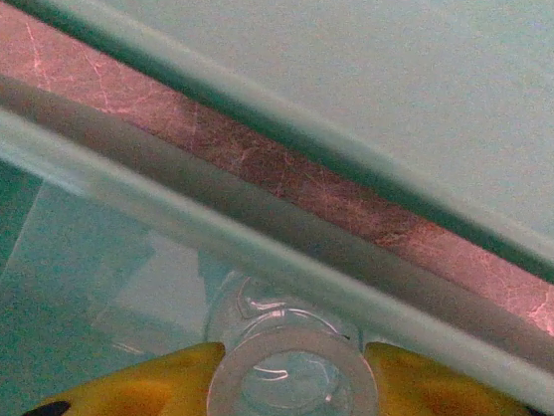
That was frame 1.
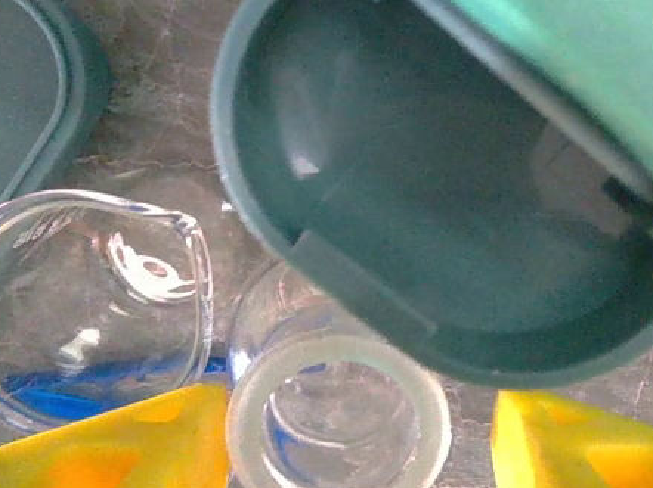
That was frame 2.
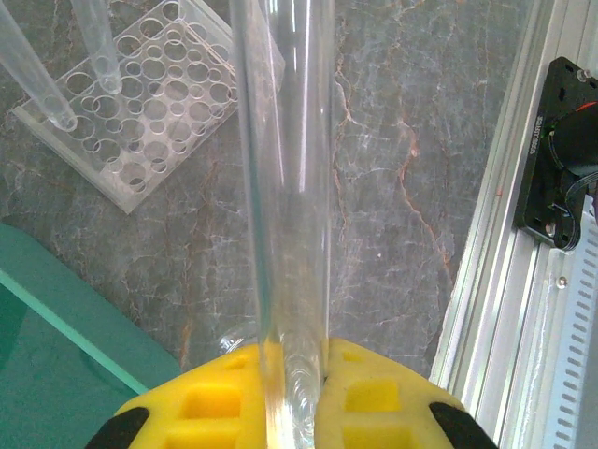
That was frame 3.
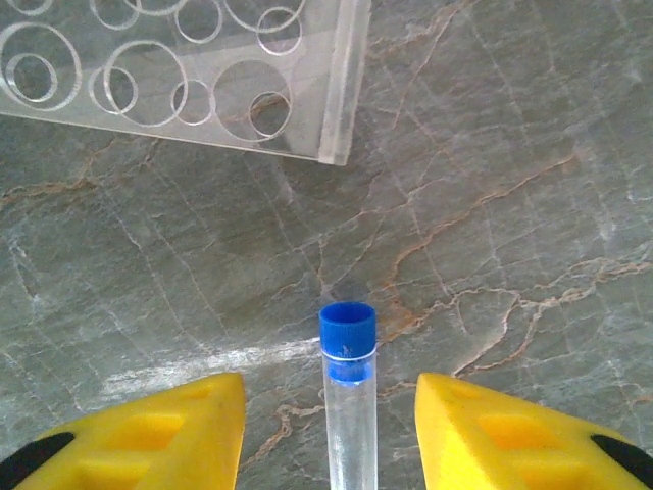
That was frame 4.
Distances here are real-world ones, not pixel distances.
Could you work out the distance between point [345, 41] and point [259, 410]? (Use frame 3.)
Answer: Somewhere around 31.7 cm.
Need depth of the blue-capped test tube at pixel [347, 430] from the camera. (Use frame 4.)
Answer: Looks like 12.6 cm.
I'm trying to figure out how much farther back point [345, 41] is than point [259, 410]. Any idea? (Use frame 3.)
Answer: Roughly 25.1 cm farther from the camera.
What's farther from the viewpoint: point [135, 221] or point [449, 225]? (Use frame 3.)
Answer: Farther: point [449, 225]
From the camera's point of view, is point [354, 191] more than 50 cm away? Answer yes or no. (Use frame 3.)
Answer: No.
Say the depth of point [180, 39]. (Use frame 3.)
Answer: 25.4 cm.
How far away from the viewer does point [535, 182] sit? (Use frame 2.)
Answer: Maybe 5.7 cm.
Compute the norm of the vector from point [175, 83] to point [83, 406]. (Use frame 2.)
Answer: About 9.8 cm apart.
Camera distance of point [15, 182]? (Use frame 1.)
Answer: I'd estimate 14.7 cm.
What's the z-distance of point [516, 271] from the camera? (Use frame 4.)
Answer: The camera is 11.6 cm from point [516, 271].
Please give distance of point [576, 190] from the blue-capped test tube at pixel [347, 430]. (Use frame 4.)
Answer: It comes to 9.9 cm.
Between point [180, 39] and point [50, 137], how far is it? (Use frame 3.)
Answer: Straight line: 10.7 cm.
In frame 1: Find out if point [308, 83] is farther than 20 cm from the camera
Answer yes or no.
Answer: No.
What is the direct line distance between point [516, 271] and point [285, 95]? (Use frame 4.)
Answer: The distance is about 8.1 cm.
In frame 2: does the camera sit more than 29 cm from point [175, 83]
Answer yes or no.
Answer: No.
